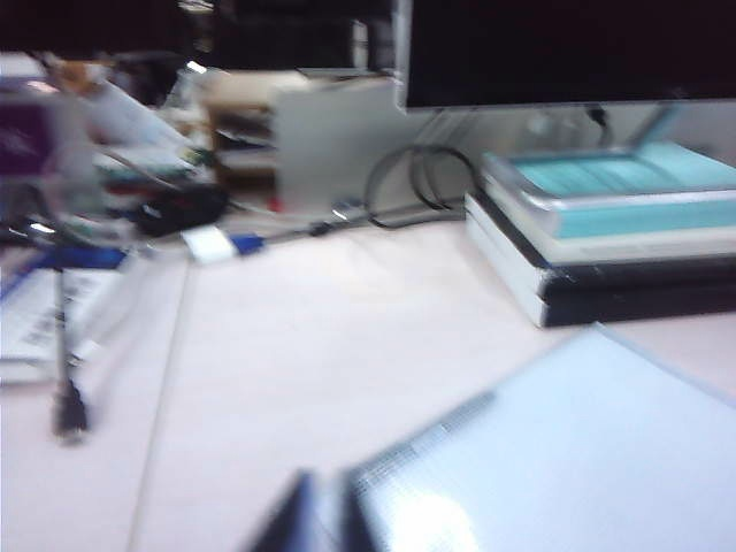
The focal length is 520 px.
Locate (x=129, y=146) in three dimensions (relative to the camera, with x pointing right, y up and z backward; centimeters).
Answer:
(-31.1, 16.4, -65.8)

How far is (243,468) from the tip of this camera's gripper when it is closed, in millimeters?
267

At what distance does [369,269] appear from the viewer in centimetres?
56.0

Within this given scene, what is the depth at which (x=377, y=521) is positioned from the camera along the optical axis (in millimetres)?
306

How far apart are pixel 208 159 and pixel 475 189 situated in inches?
13.22

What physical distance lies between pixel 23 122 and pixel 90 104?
0.345 ft

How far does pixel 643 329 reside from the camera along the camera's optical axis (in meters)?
0.478

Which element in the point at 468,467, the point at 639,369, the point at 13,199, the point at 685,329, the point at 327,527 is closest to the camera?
the point at 327,527

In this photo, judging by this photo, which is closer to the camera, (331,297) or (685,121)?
(331,297)

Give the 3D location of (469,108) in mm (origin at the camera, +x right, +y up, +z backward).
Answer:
(81, 149, -461)

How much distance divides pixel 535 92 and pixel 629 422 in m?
0.284

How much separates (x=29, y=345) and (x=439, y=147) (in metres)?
0.454

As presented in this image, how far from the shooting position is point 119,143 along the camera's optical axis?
26.03 inches

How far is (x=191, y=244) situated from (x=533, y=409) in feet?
1.280

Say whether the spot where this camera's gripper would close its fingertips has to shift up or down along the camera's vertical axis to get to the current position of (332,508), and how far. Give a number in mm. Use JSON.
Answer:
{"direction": "down", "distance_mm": 100}

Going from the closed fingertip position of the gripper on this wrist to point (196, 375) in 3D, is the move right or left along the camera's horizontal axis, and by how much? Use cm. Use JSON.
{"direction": "left", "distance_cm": 13.3}

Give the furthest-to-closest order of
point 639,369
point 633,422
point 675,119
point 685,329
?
point 675,119, point 685,329, point 639,369, point 633,422

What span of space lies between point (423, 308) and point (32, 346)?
32.4 centimetres

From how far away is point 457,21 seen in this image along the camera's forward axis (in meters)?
0.418

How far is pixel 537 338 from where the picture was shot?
0.462 meters

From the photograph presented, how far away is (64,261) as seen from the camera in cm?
51.2

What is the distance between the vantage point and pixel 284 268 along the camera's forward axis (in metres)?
0.558

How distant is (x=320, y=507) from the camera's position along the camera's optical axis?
31.3 centimetres

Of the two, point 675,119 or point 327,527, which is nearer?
point 327,527

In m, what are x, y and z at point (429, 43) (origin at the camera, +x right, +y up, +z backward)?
(0.042, 0.189, -0.422)

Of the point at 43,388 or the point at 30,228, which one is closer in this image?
the point at 43,388

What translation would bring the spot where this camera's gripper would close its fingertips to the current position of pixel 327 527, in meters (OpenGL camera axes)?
(-0.020, -0.106, -0.207)
